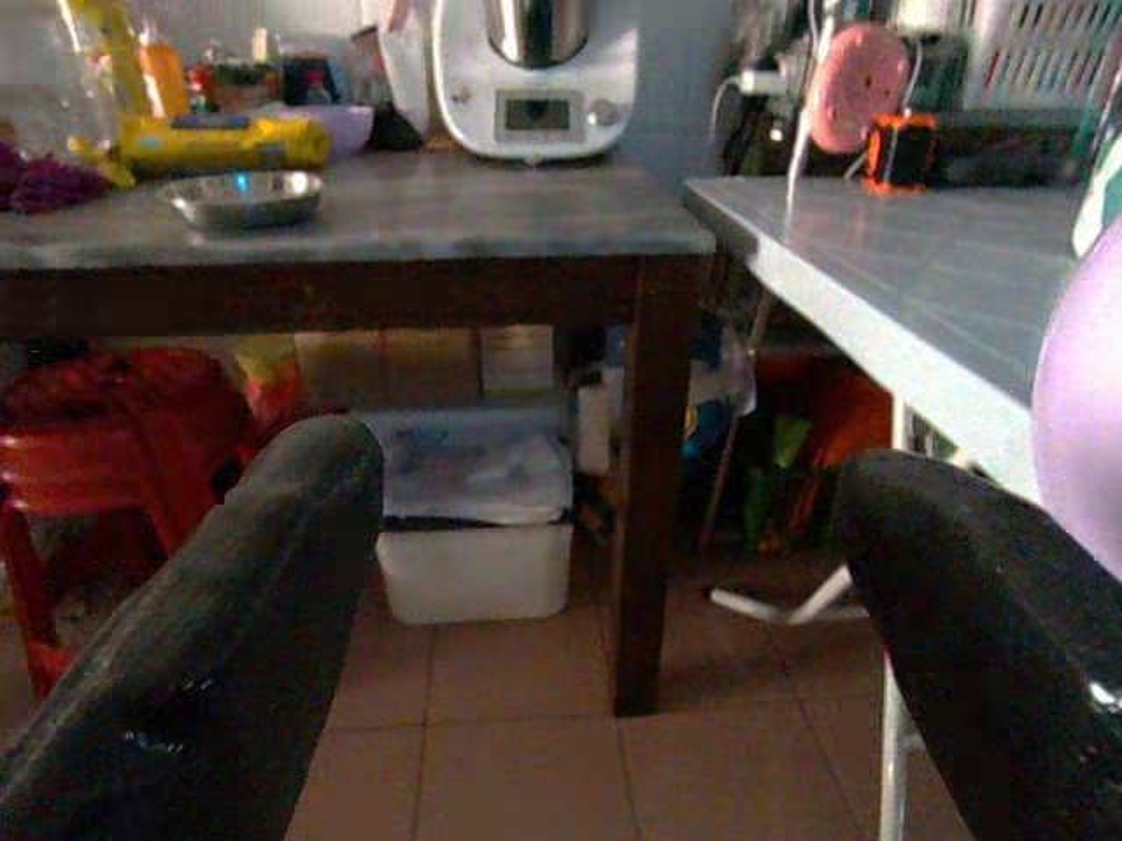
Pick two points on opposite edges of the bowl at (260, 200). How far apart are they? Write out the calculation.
Actual size ≈ 13.8 cm
Edge pixels: (167, 200), (319, 200)
Size in pixels = 319 − 167 = 152 px
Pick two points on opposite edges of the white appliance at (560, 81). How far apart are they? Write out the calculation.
Actual size ≈ 27.5 cm
Edge pixels: (437, 81), (637, 81)
Size in pixels = 637 − 437 = 200 px
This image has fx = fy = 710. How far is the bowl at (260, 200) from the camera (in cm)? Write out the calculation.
Depth = focal length × actual size ÷ size in pixels = 710 × 13.8 ÷ 152 = 64.5 cm
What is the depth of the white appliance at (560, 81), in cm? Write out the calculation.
Depth = focal length × actual size ÷ size in pixels = 710 × 27.5 ÷ 200 = 97.6 cm
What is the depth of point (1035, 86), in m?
0.925
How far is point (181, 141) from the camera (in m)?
0.885
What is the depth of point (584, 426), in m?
1.172
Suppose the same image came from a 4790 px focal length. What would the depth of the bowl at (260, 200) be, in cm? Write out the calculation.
Depth = focal length × actual size ÷ size in pixels = 4790 × 13.8 ÷ 152 = 434.9 cm
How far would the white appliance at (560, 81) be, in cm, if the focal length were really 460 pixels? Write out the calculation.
Depth = focal length × actual size ÷ size in pixels = 460 × 27.5 ÷ 200 = 63.2 cm
